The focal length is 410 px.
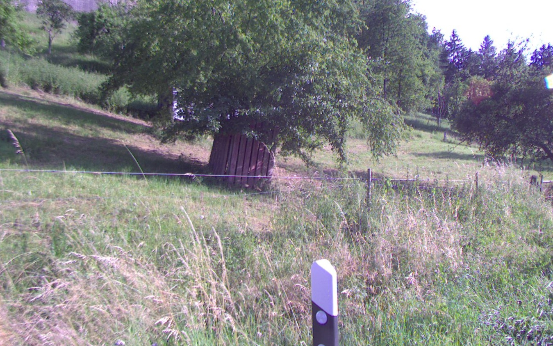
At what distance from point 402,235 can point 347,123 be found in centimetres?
662

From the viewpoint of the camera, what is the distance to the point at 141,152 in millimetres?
12474

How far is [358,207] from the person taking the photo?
20.4ft

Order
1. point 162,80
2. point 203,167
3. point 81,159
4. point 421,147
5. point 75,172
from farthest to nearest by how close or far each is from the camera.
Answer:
point 421,147, point 203,167, point 162,80, point 81,159, point 75,172

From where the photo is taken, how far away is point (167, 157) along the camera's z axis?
13.2 meters

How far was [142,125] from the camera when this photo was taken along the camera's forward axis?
1873 centimetres

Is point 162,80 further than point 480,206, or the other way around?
point 162,80

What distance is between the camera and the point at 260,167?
432 inches

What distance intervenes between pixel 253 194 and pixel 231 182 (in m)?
0.79

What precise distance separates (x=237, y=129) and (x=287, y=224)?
4.99 metres

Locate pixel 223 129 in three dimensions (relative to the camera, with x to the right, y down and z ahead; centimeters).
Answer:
(-130, -105, 1015)

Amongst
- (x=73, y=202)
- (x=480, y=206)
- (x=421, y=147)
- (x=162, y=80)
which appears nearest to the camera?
(x=73, y=202)

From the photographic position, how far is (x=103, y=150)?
11234 millimetres

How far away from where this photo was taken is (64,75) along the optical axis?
24721 mm

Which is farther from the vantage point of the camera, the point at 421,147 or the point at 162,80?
the point at 421,147

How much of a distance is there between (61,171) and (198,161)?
633 cm

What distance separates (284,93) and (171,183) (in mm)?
3650

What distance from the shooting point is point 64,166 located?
8452mm

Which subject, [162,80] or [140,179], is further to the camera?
[162,80]

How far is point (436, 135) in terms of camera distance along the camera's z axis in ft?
154

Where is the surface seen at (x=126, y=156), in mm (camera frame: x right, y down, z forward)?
(-4003, -433, 10954)

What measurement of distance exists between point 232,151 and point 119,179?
3040mm

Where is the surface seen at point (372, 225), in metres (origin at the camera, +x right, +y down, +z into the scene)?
(1.47, 0.77, 6.16)
